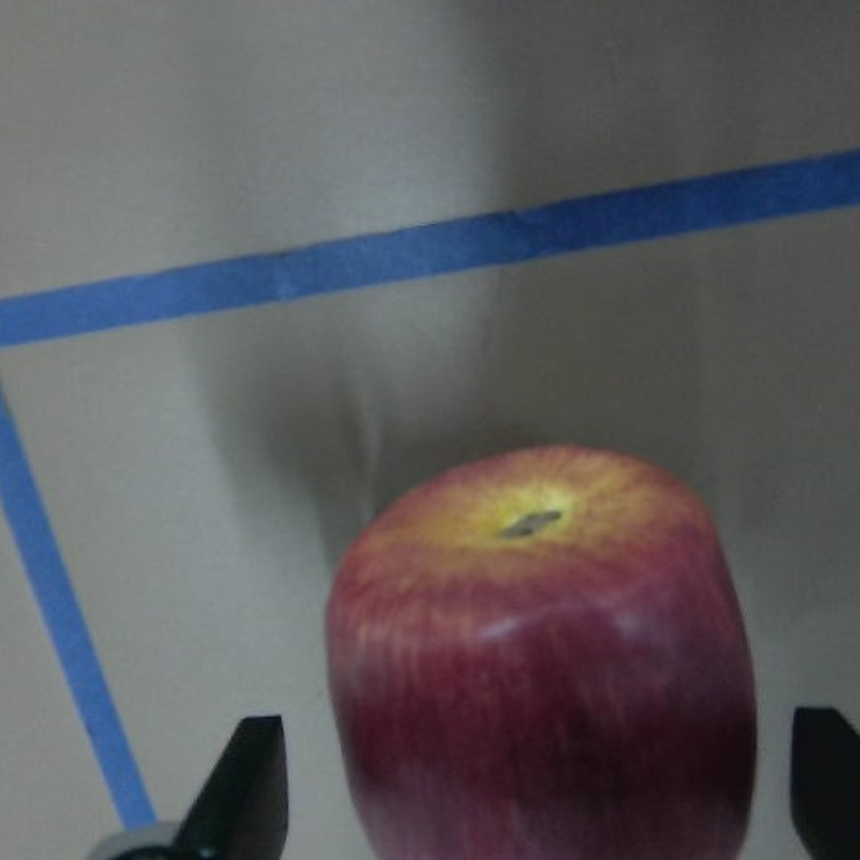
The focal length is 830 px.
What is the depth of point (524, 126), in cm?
15.2
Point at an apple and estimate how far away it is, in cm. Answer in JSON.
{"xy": [541, 681], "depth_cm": 12.3}
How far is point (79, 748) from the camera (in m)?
0.206
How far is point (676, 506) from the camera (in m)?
0.147
